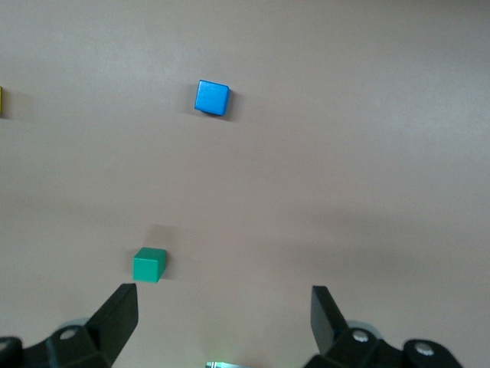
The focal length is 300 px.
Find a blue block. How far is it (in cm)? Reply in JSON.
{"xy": [211, 97], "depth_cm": 50.1}
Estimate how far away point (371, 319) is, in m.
0.636
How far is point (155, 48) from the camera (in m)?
0.534
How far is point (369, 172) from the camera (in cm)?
57.2
